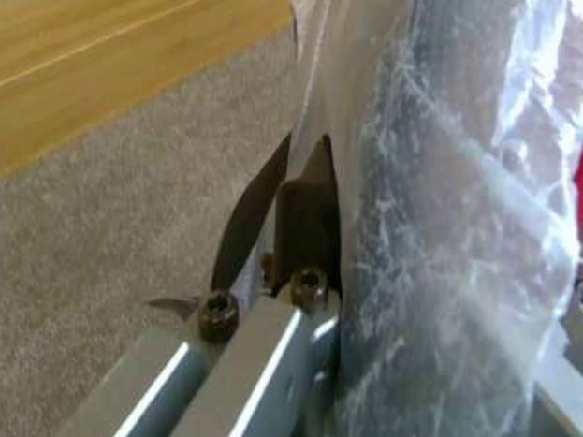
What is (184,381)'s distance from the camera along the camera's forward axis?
0.289ft

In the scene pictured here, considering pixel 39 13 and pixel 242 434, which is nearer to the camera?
pixel 242 434

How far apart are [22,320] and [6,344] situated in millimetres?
17

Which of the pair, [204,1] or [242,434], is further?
[204,1]

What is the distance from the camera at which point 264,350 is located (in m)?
0.085

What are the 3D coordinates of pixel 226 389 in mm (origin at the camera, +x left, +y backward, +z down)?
(11, -79, 22)

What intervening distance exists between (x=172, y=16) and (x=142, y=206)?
14.2 centimetres

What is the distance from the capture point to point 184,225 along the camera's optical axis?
0.448m

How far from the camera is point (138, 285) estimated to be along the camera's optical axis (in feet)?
1.342

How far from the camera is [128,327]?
0.393m

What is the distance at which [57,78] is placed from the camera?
0.384 m

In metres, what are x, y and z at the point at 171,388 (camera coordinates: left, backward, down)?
(0.022, -0.085, 0.023)

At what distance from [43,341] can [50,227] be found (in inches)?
2.99

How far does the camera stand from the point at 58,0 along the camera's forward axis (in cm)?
39.4

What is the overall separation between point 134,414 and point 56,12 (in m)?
0.392

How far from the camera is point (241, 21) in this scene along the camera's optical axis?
53.2 centimetres

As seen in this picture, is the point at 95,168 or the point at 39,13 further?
the point at 95,168
